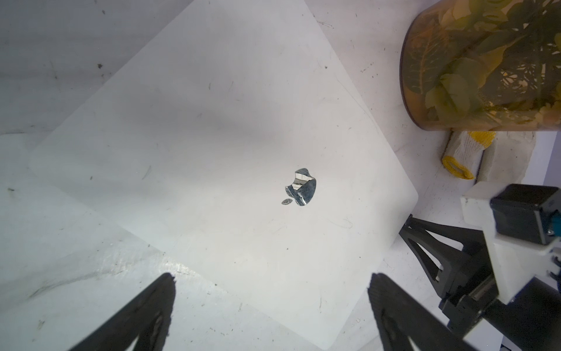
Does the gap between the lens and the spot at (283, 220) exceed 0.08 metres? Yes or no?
Yes.
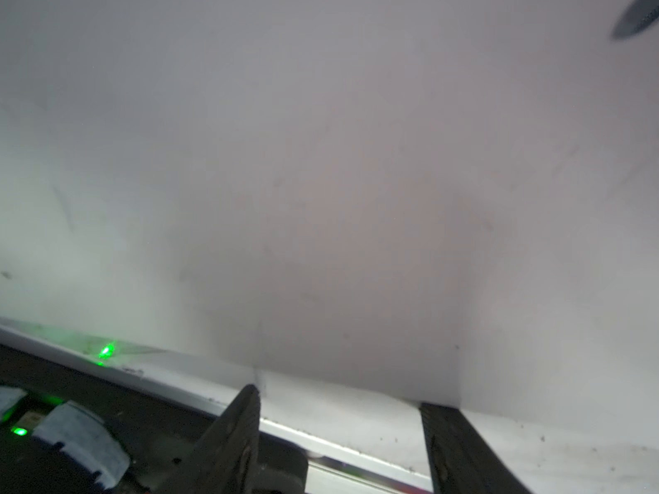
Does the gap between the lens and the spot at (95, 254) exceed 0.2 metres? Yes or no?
No.
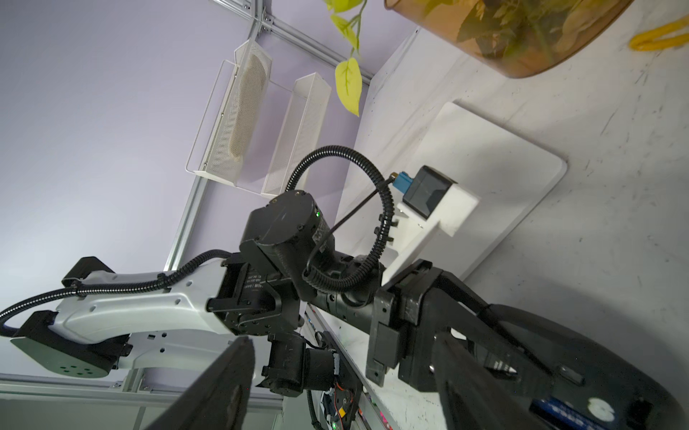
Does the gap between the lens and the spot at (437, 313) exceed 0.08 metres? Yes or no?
Yes.
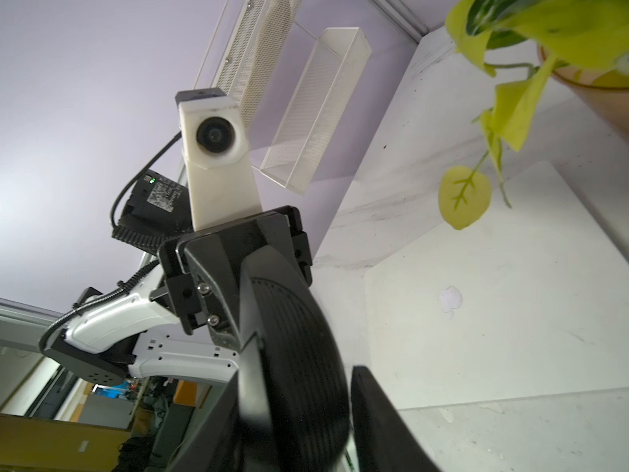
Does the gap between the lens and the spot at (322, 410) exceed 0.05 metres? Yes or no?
Yes.
